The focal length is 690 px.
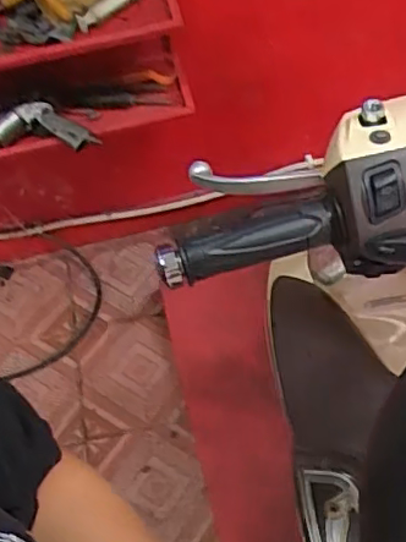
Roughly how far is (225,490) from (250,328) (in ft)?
1.167

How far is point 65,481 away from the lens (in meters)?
0.445

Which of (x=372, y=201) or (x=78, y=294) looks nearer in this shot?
(x=372, y=201)

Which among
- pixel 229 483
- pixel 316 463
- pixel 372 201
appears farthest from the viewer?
pixel 229 483

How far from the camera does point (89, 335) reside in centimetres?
171.3

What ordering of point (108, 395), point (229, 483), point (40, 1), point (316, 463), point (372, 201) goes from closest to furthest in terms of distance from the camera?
point (372, 201) → point (316, 463) → point (40, 1) → point (229, 483) → point (108, 395)

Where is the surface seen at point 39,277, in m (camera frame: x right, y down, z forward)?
(-0.408, 0.019, 1.782)

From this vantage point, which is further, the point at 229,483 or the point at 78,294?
the point at 78,294

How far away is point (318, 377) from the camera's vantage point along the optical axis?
847 millimetres

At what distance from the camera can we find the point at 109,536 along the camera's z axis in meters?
0.401

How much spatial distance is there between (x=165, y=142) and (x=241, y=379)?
0.557 m

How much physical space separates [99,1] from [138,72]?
0.225 m

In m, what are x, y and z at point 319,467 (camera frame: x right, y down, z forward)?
(0.191, 0.323, 1.097)

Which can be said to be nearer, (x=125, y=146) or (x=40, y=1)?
(x=40, y=1)

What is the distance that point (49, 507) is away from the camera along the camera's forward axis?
0.420 m

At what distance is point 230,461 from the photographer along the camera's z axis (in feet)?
4.757

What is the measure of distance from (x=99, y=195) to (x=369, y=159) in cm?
131.1

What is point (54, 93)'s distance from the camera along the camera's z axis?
4.719 feet

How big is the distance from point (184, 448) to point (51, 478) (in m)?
1.104

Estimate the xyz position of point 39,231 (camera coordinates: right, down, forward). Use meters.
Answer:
(-0.399, -0.092, 1.757)

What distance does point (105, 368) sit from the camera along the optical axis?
1647mm

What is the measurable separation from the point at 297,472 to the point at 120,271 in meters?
0.850

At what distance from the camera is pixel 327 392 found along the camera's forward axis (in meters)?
0.872
